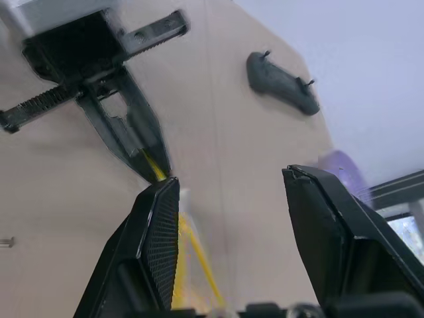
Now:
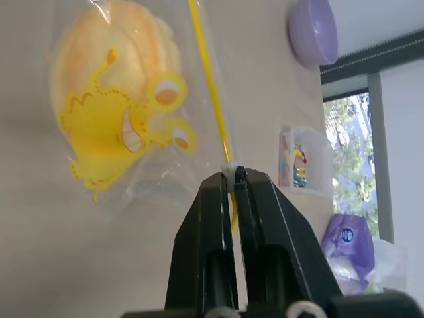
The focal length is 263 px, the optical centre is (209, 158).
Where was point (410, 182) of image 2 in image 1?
out of view
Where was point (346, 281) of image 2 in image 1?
out of view
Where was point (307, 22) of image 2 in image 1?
hidden
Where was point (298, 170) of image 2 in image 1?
out of view
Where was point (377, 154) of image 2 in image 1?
out of view
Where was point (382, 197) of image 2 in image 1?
out of view
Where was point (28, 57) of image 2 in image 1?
out of view
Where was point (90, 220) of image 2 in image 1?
out of view
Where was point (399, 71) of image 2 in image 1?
out of view
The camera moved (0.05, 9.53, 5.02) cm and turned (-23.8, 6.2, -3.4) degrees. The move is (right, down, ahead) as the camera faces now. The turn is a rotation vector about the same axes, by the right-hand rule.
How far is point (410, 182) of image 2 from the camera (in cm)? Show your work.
In image 1: out of view, so can't triangulate
Depth ≈ 56.9 cm
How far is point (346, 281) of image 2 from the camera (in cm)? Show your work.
In image 1: out of view, so can't triangulate
Depth ≈ 38.0 cm
